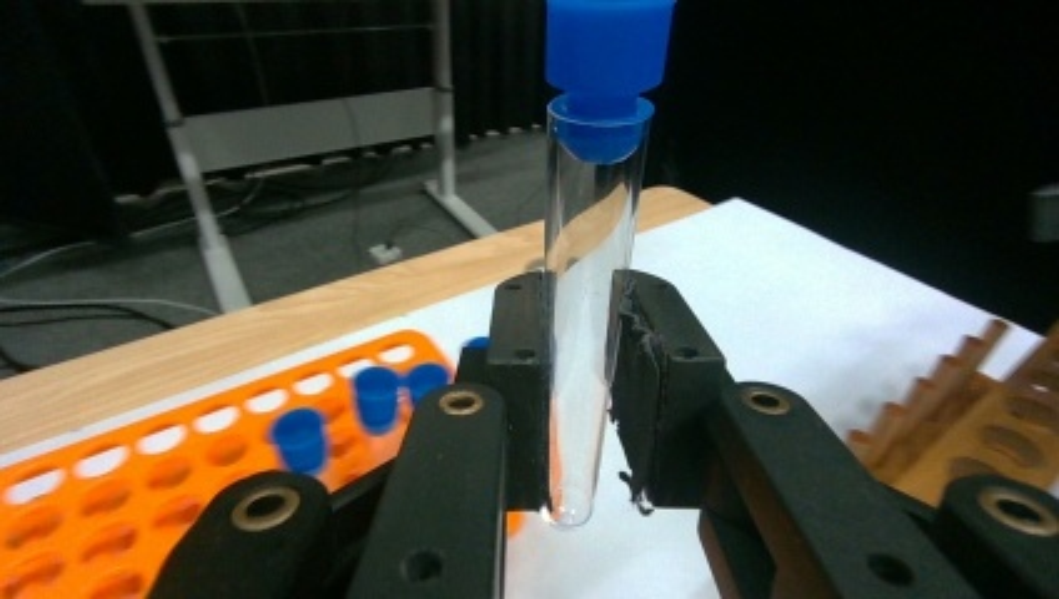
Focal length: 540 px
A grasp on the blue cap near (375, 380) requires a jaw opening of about 12 mm.
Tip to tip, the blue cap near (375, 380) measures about 22 mm.
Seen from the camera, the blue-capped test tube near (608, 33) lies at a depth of 54 mm.
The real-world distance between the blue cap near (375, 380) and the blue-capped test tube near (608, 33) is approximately 146 mm.
